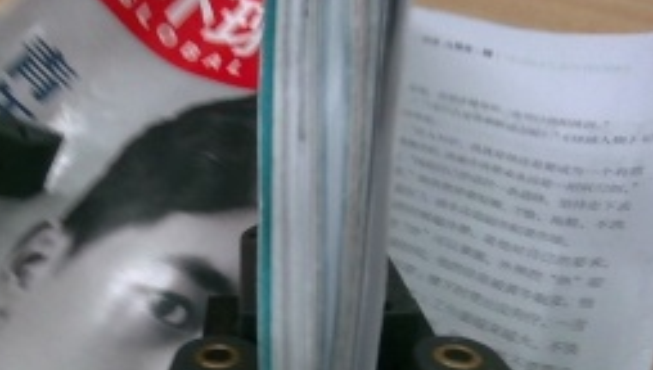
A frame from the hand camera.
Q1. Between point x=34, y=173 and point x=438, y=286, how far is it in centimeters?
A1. 11.5 centimetres

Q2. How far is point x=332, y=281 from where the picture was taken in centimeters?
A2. 6.8 centimetres

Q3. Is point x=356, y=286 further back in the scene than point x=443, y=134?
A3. no

